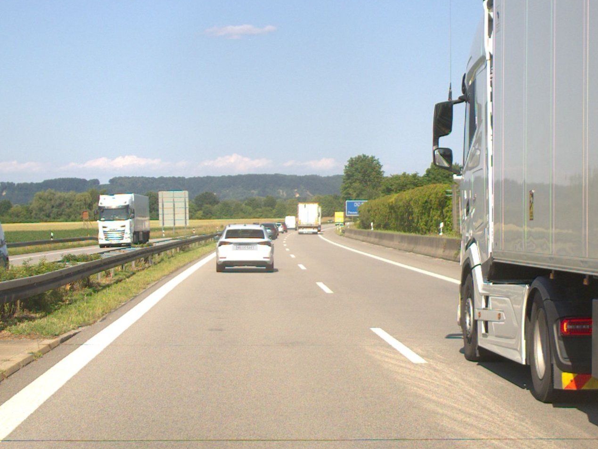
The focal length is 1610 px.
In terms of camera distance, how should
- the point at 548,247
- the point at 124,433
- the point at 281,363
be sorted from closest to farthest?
1. the point at 124,433
2. the point at 548,247
3. the point at 281,363

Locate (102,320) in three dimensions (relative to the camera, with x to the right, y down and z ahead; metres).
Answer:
(-2.88, 1.39, 23.55)

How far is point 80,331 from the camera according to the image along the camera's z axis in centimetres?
2055

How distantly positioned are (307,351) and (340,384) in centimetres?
372

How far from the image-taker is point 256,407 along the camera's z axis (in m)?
12.9

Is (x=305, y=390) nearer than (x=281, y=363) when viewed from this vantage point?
Yes

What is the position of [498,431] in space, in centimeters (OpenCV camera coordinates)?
(143, 147, 1158)

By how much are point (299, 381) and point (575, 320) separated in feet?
11.5

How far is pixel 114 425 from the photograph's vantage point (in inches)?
463

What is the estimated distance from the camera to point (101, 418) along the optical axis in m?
12.1

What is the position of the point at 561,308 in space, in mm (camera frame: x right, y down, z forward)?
(2120, 671, 13107)

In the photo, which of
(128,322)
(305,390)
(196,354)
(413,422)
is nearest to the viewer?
(413,422)

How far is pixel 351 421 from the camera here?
39.4 ft

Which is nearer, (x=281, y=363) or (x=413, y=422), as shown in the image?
(x=413, y=422)

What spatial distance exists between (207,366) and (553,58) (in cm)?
522

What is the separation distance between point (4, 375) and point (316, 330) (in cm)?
809

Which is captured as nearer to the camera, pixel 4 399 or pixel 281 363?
pixel 4 399

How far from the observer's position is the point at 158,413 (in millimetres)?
12508

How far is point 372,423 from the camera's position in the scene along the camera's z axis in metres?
11.9

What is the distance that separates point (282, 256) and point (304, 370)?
30.5m

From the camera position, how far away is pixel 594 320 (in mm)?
11858

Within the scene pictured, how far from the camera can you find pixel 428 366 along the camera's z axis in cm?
1658

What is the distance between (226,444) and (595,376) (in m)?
2.87
